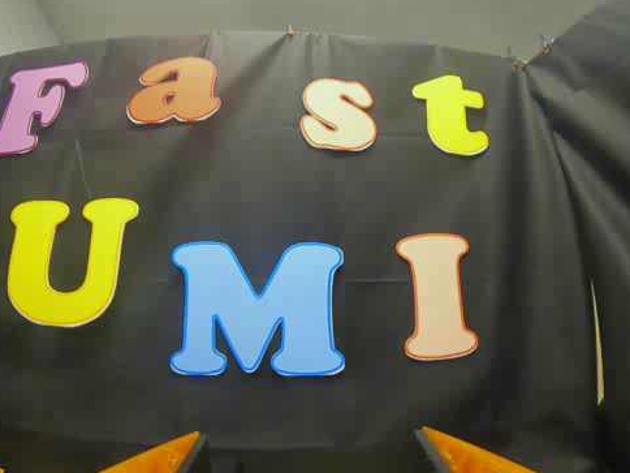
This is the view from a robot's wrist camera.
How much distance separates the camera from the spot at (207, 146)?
It's about 90.5 centimetres away.

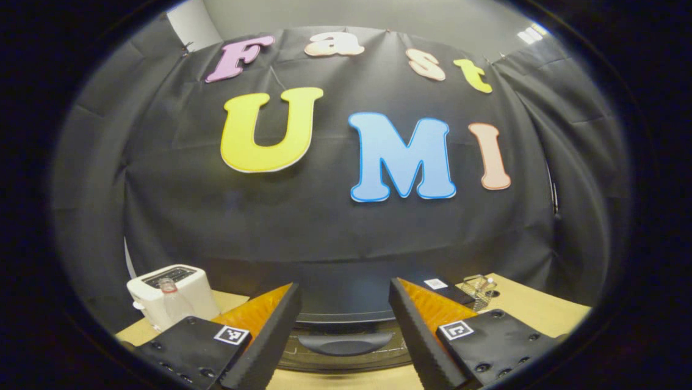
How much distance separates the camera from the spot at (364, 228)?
It's about 55.3 centimetres away.

